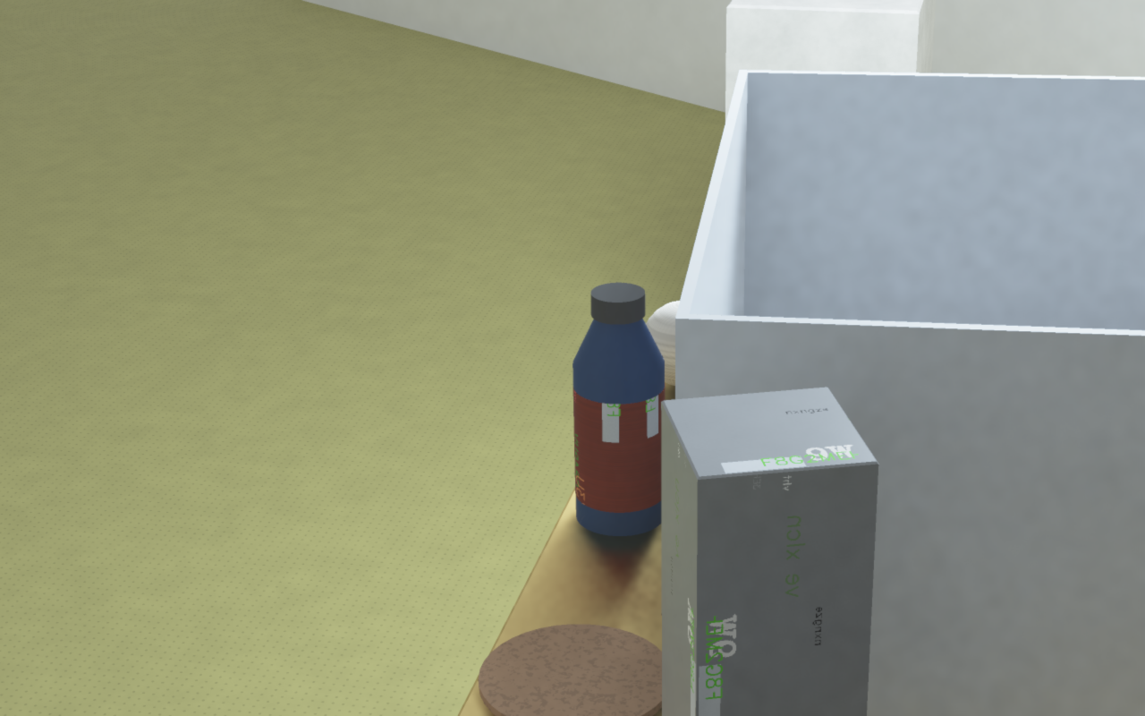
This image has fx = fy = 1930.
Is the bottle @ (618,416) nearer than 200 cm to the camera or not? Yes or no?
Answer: Yes.
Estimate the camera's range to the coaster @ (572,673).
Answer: I'd say 95.4 cm.
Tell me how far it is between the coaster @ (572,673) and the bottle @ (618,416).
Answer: I'd say 16.6 cm.
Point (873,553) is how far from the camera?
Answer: Maybe 70.3 cm.
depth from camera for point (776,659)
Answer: It's roughly 71.5 cm from the lens.
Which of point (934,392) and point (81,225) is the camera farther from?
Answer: My answer is point (81,225).
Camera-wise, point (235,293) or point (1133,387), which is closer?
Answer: Point (1133,387) is closer to the camera.
